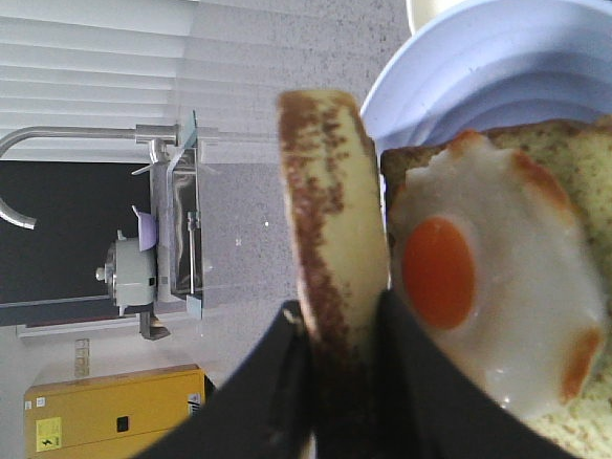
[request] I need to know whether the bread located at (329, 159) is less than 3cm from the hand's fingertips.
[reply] no
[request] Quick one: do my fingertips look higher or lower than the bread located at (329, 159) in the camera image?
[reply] lower
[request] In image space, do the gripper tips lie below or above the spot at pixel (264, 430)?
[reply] above
